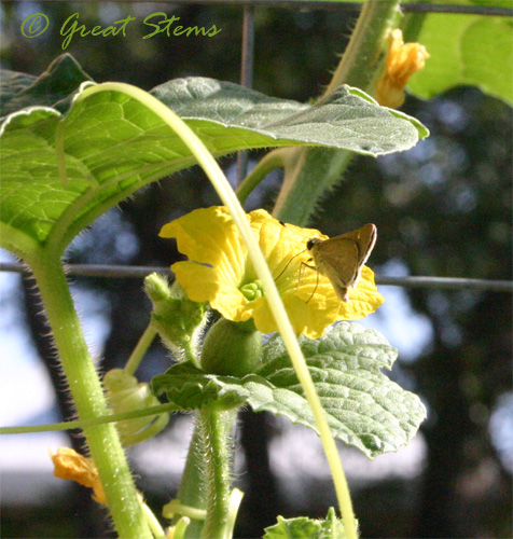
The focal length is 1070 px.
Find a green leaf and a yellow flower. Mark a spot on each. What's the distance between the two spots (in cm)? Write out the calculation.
Green leaf: at (333, 381), depth ~ 20.7 cm
Yellow flower: at (240, 279), depth ~ 21.8 cm
Offset across the image ~ 2.6 cm
Depth offset = 21.8 - 20.7 = 1.1 cm
Total distance = sqrt(offset across the image**2 + depth offset**2) = sqrt(2.6**2 + 1.1**2) = 2.8 cm
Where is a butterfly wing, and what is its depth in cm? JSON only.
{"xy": [345, 258], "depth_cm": 20.0}
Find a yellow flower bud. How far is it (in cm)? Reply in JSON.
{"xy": [399, 69], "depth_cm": 27.1}
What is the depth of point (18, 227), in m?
0.228
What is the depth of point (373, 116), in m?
0.198
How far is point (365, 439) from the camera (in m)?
0.191
